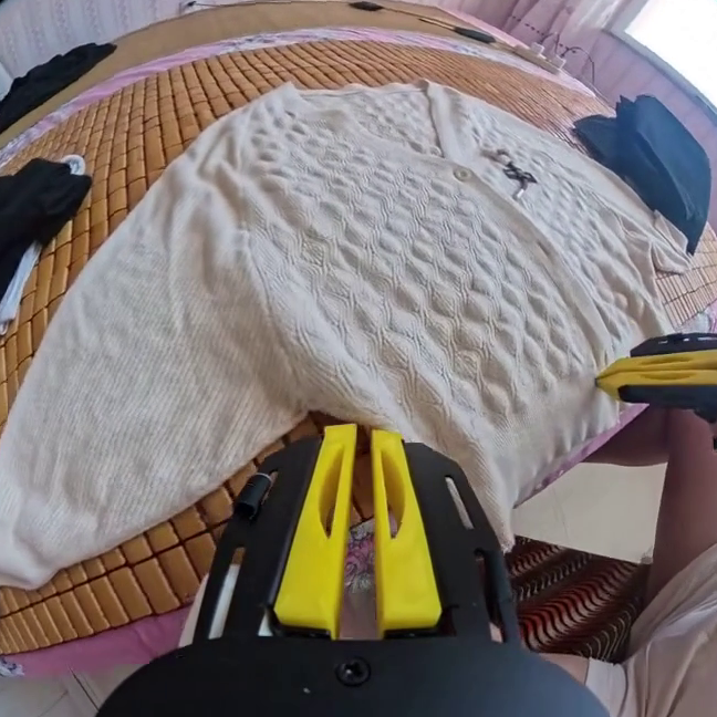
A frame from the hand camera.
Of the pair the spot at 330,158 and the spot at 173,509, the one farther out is the spot at 330,158.
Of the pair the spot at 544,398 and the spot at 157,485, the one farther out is the spot at 544,398.
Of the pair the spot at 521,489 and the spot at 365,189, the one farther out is the spot at 365,189.
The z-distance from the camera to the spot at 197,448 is 0.19 metres.
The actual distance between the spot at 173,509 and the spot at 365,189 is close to 0.31 metres.
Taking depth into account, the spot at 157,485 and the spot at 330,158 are 0.34 metres apart.
